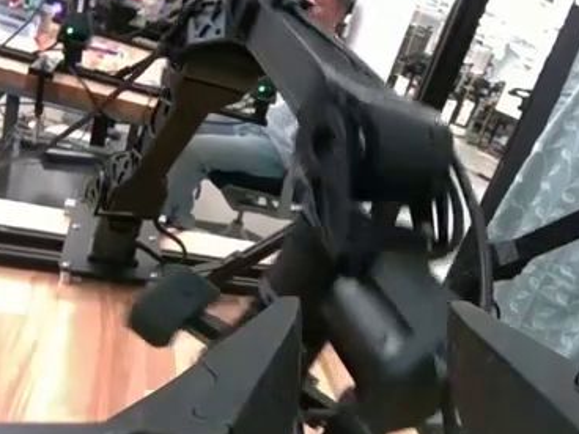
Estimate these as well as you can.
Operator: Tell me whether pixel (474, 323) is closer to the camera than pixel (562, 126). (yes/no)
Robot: yes
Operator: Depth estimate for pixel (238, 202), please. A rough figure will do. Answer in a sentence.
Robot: From the lens, pixel (238, 202) is about 2.1 m away.
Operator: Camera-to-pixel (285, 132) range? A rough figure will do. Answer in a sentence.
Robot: From the lens, pixel (285, 132) is about 1.8 m away.
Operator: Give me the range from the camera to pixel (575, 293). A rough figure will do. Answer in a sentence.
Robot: As far as I can tell, pixel (575, 293) is 2.1 m from the camera.
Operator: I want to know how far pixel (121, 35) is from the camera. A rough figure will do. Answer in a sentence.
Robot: The photo places pixel (121, 35) at a depth of 2.4 m.
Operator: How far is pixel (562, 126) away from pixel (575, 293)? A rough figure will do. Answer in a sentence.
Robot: The distance separating pixel (562, 126) and pixel (575, 293) is roughly 0.8 m.
